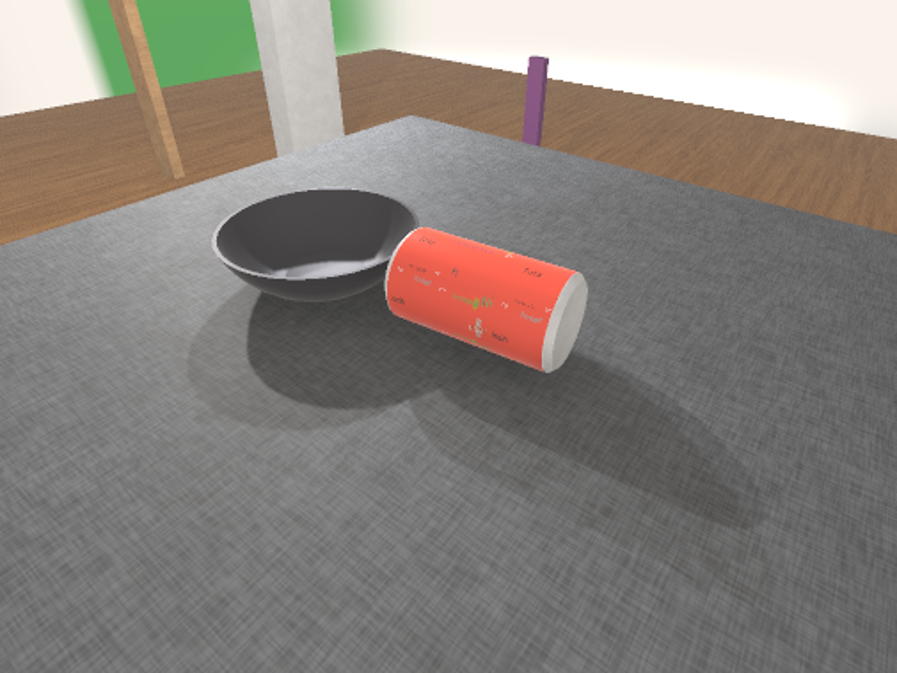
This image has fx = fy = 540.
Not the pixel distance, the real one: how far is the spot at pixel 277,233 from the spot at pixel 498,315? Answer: Roughly 23 centimeters
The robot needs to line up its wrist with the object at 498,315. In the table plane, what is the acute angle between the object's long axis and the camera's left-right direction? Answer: Roughly 32°
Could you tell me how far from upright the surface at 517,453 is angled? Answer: Roughly 90°
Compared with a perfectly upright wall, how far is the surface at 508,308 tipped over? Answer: Roughly 34°
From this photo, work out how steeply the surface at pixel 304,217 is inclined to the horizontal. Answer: Roughly 54°
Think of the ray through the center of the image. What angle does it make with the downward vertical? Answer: Roughly 52°
